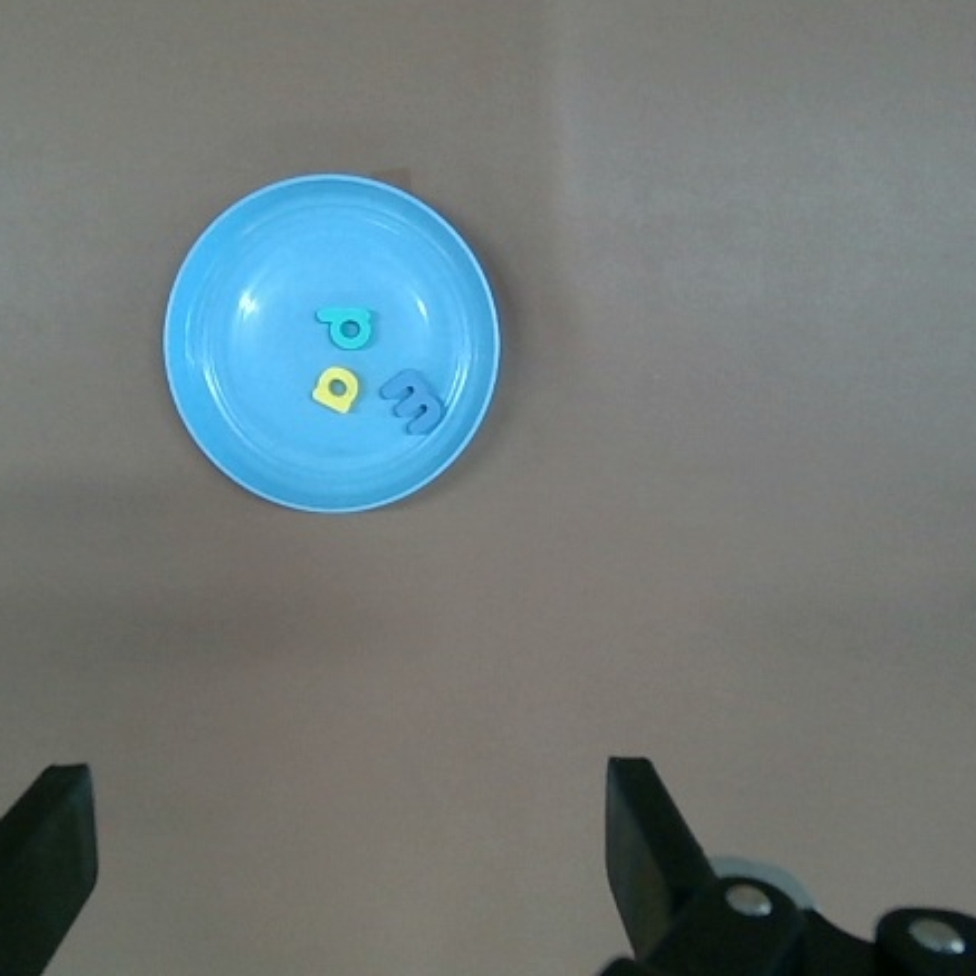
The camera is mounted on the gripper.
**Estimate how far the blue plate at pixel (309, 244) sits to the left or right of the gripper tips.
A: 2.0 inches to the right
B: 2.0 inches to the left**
B: 2.0 inches to the left

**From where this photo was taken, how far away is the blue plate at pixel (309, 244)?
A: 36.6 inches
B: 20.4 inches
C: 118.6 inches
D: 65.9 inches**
B: 20.4 inches

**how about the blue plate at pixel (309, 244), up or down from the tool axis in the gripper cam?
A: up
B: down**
A: up

